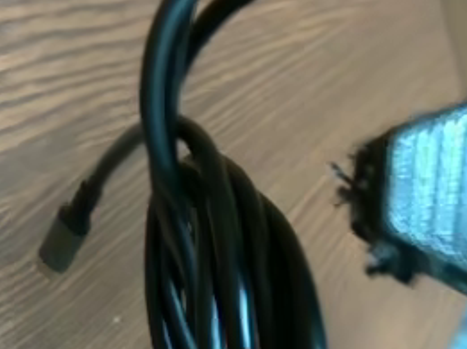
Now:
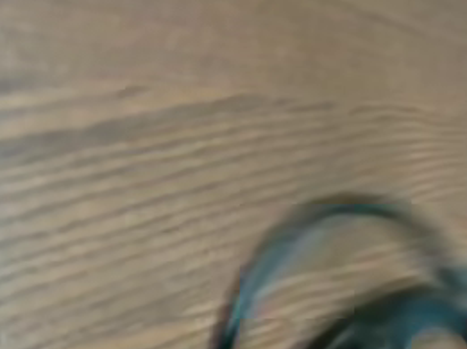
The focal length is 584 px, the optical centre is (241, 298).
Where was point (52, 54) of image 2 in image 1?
out of view
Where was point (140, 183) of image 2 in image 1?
out of view
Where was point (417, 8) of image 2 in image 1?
out of view
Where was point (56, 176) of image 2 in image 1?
out of view
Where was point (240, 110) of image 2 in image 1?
out of view
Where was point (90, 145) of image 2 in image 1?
out of view
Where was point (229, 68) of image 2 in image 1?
out of view
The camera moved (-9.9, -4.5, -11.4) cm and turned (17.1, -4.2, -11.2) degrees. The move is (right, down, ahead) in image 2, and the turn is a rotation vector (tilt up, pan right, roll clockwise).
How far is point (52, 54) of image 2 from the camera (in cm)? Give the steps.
Match in image 1: out of view, so can't triangulate
Estimated depth ≈ 26.4 cm
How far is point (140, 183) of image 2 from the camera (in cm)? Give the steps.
Match in image 1: out of view, so can't triangulate
Estimated depth ≈ 29.6 cm
